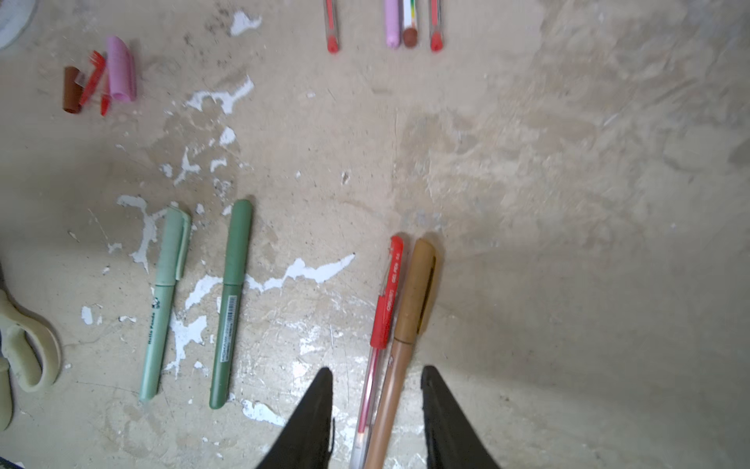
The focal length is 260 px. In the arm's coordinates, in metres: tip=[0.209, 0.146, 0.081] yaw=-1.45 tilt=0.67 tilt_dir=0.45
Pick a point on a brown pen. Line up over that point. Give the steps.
Brown pen: at (415, 295)
Going straight down, the gripper lands at: (398, 342)
Error right in the picture: about 0.011 m
Error up in the picture: about 0.025 m
Picture right, in the arm's axes = (cos(yaw), sin(yaw)) = (cos(-1.45), sin(-1.45)) = (0.121, -0.993)
Picture up, in the arm's axes = (-sin(yaw), cos(yaw)) = (0.993, 0.121)
Move = error right * picture right + error up * picture up = 0.011 * (0.121, -0.993) + 0.025 * (0.993, 0.121) = (0.026, -0.008) m
Goal = tip + move = (0.209, 0.146) + (0.026, -0.008) = (0.235, 0.138) m
Length of the move = sqrt(0.026^2 + (-0.008)^2) = 0.027 m
Lined up to begin with (within 0.02 m)? 0.027 >= 0.02, so no
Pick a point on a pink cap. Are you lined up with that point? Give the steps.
Pink cap: at (121, 65)
Going straight down, the gripper lands at: (398, 342)
Error right in the picture: about -0.250 m
Error up in the picture: about 0.215 m
Picture right, in the arm's axes = (cos(yaw), sin(yaw)) = (cos(-1.45), sin(-1.45)) = (0.121, -0.993)
Picture up, in the arm's axes = (-sin(yaw), cos(yaw)) = (0.993, 0.121)
Move = error right * picture right + error up * picture up = -0.250 * (0.121, -0.993) + 0.215 * (0.993, 0.121) = (0.183, 0.274) m
Goal = tip + move = (0.209, 0.146) + (0.183, 0.274) = (0.392, 0.420) m
Length of the move = sqrt(0.183^2 + 0.274^2) = 0.329 m
Lined up (within 0.02 m)? 0.329 >= 0.02, so no
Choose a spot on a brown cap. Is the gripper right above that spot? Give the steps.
Brown cap: at (71, 88)
Going straight down, the gripper lands at: (398, 342)
Error right in the picture: about -0.318 m
Error up in the picture: about 0.208 m
Picture right, in the arm's axes = (cos(yaw), sin(yaw)) = (cos(-1.45), sin(-1.45)) = (0.121, -0.993)
Picture up, in the arm's axes = (-sin(yaw), cos(yaw)) = (0.993, 0.121)
Move = error right * picture right + error up * picture up = -0.318 * (0.121, -0.993) + 0.208 * (0.993, 0.121) = (0.168, 0.341) m
Goal = tip + move = (0.209, 0.146) + (0.168, 0.341) = (0.377, 0.487) m
Length of the move = sqrt(0.168^2 + 0.341^2) = 0.380 m
Lined up (within 0.02 m)? 0.380 >= 0.02, so no
